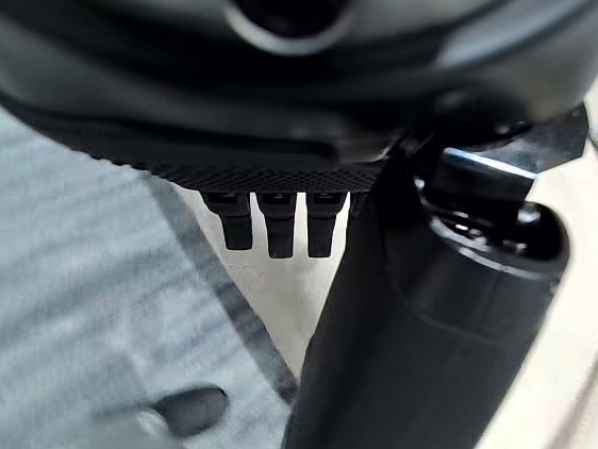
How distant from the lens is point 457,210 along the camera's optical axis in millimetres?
64

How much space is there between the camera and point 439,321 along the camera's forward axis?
62 mm

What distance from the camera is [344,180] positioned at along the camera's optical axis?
8.2 centimetres

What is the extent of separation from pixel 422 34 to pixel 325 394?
8.1 centimetres

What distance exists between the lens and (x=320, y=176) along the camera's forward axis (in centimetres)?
7.8

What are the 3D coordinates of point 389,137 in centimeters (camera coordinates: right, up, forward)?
(1.8, 1.7, 6.4)

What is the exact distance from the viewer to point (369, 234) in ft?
0.240

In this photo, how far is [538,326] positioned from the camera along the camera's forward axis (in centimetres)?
6.2

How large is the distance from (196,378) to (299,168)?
1.913 feet

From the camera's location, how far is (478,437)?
7.8 centimetres

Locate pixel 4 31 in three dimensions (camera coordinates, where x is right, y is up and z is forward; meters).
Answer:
(-0.043, 0.028, 0.049)

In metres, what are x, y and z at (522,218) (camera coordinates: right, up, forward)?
(0.046, 0.001, 0.063)

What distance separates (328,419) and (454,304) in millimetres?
47

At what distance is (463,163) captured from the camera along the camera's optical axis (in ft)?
0.194

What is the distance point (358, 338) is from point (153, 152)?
0.060 meters

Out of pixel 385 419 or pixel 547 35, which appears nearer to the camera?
pixel 547 35

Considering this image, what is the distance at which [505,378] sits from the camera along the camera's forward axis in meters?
0.067

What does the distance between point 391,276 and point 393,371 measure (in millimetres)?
21

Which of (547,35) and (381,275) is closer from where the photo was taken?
(547,35)

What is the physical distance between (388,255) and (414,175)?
0.018 meters
